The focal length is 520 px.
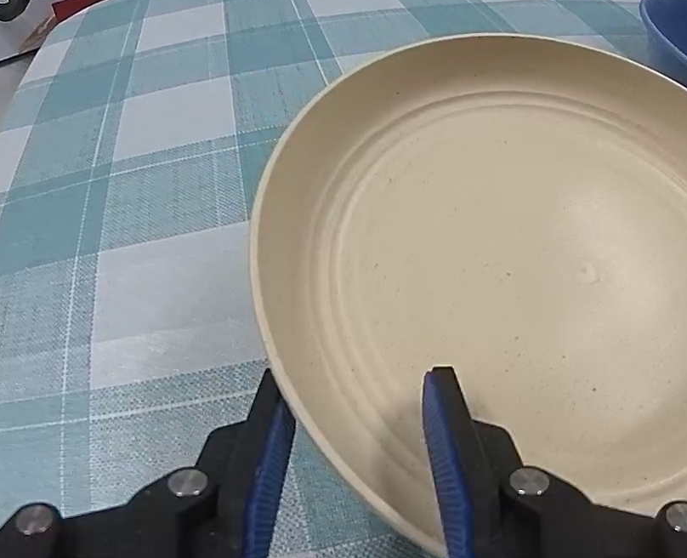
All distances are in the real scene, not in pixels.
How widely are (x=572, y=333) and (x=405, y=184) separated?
7.3 centimetres

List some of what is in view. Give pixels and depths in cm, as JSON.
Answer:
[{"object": "cream plate", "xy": [543, 270], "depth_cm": 16.0}, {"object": "worktop", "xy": [127, 159], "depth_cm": 28.3}]

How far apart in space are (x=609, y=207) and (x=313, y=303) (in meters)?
0.112

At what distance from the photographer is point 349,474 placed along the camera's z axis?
10.0 centimetres

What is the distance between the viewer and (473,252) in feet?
0.532

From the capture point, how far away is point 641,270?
0.520ft

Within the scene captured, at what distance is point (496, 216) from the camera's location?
0.169 m

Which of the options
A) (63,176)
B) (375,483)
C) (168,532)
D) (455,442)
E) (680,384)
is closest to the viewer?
(168,532)

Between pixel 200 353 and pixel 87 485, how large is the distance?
0.231 feet

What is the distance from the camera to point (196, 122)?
11.92 inches

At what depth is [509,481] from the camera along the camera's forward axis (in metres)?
0.077

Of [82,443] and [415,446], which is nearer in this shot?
[415,446]

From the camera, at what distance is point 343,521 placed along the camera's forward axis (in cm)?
16.0

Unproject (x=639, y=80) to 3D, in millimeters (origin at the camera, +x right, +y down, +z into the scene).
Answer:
(121, -80, 177)

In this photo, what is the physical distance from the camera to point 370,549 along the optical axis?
0.153 m

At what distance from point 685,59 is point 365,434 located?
20.1 centimetres

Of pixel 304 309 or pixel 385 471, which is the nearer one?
pixel 385 471

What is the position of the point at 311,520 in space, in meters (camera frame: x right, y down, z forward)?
(-0.011, 0.080, 0.160)
